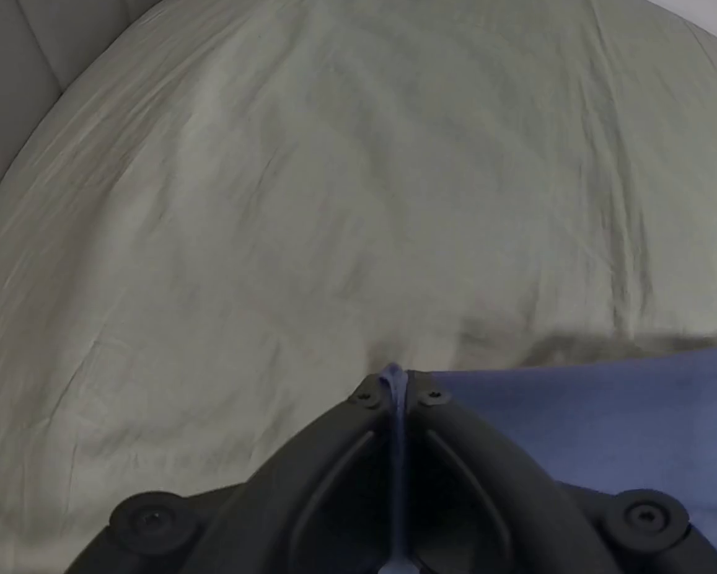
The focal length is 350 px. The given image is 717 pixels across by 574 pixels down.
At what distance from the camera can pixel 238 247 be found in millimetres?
191

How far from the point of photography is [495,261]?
0.604 ft

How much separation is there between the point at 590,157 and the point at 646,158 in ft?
0.217

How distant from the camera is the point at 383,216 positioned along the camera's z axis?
0.644 ft

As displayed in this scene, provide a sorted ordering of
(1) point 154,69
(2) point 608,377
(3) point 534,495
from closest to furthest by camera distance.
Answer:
(3) point 534,495 < (2) point 608,377 < (1) point 154,69

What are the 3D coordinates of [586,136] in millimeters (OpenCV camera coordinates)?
(178, -114, 219)

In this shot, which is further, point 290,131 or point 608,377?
point 290,131

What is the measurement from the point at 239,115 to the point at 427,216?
0.517ft

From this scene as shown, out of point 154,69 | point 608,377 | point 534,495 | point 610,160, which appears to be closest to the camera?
point 534,495

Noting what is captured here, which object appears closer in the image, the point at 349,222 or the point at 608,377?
the point at 608,377

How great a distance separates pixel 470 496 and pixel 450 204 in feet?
0.540

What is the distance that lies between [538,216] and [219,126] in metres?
0.228

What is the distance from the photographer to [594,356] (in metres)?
0.162

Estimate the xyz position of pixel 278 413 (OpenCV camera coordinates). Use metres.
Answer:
(-0.038, 0.060, 0.160)

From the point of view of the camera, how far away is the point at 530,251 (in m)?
0.185

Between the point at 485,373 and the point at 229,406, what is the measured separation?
0.394 feet

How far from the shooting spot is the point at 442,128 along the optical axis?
22.0cm

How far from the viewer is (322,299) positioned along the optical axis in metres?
0.179

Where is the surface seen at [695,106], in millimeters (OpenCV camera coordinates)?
(398, -198, 245)

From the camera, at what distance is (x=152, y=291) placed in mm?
182

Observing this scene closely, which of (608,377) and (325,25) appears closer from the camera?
(608,377)

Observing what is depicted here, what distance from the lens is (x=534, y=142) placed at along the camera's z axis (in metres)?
0.216

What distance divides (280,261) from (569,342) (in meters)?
0.162
